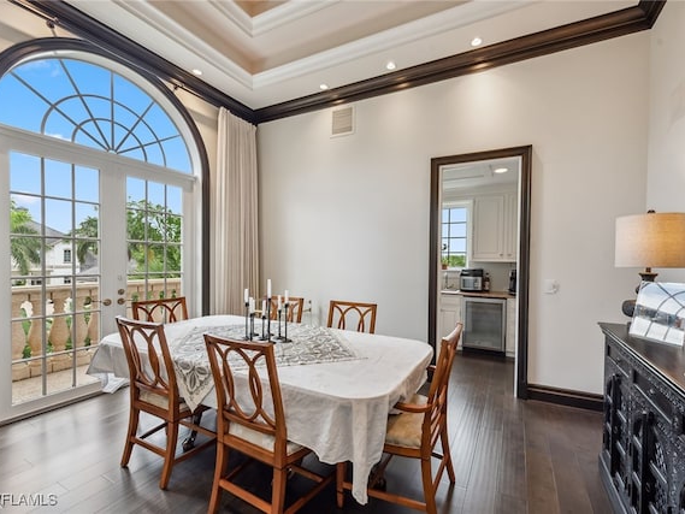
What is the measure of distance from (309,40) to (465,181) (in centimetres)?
282

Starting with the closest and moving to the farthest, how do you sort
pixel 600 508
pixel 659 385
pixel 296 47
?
pixel 659 385, pixel 600 508, pixel 296 47

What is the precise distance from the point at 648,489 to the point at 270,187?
4.44 m

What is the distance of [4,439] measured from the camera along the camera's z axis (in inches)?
95.5

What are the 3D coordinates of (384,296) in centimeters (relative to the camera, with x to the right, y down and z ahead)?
(49, 46, 371)

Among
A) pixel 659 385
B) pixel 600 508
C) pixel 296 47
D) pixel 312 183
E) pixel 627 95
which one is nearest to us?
pixel 659 385

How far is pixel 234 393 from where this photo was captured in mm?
1646

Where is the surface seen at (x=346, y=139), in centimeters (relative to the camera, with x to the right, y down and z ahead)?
(5, -144, 394)

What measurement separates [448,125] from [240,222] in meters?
2.77

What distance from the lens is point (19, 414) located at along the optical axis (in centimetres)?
272

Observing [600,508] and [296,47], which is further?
[296,47]

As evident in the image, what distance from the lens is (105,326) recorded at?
129 inches

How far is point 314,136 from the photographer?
4.18m

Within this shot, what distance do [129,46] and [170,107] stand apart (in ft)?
2.24

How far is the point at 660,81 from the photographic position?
234cm

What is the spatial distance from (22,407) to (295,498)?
248 cm

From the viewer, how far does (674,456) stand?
43.1 inches

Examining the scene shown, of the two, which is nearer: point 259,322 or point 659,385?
point 659,385

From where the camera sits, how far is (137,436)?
2.41 m

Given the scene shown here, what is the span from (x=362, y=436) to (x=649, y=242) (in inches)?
74.8

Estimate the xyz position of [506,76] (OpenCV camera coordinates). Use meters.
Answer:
(1.59, -1.74, 3.05)

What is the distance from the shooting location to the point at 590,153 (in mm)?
2725

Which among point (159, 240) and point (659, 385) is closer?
point (659, 385)
